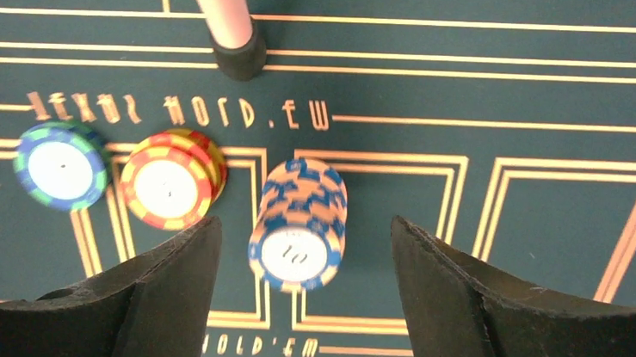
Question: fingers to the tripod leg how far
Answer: It's 8.5 cm.

